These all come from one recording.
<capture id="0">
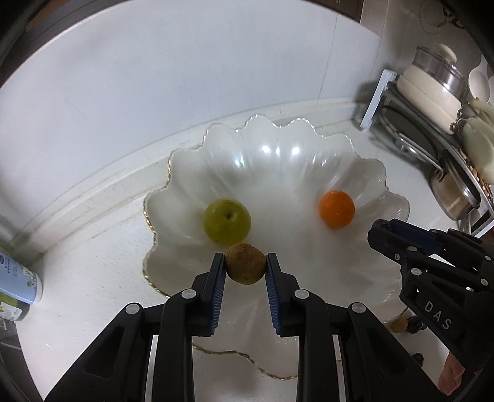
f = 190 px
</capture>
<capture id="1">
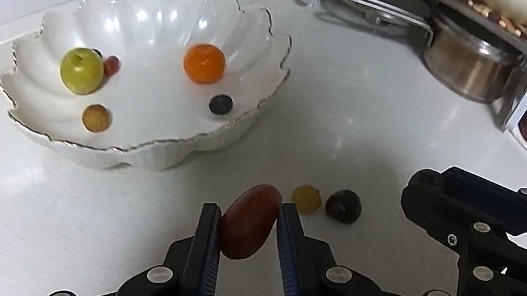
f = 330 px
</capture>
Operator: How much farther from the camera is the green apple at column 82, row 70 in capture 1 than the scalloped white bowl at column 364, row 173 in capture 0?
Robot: 3.4 inches.
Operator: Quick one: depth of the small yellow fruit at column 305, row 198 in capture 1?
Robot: 9.9 inches.
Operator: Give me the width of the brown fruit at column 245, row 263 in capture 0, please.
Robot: 1.0 inches.
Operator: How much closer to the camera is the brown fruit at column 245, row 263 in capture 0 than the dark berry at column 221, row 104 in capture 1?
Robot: 8.1 inches.
